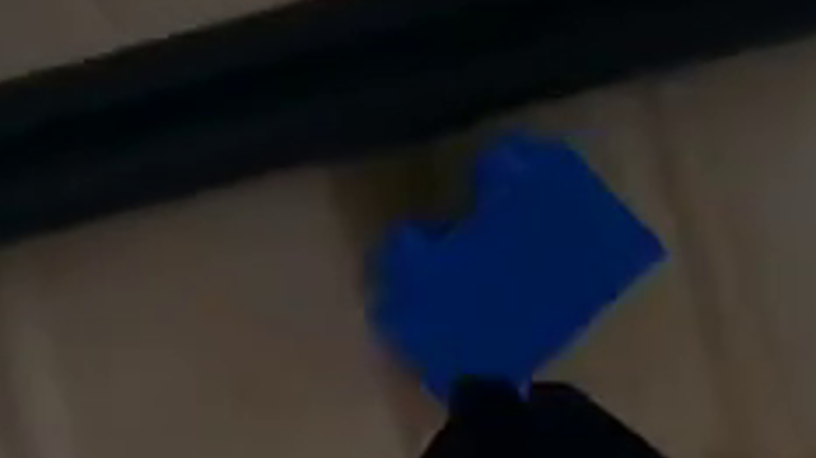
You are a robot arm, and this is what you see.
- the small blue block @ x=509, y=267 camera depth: 13.8 centimetres.
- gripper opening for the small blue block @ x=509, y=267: 2.0 centimetres.
